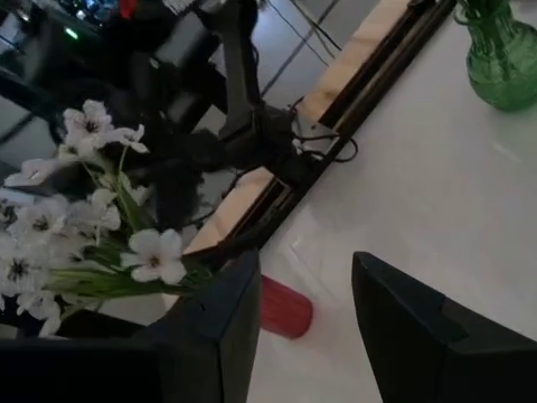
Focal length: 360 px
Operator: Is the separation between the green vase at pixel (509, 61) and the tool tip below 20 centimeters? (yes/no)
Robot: No
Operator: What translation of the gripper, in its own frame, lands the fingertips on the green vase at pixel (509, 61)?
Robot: 21.9 centimeters right; 6.2 centimeters up; 28.7 centimeters forward
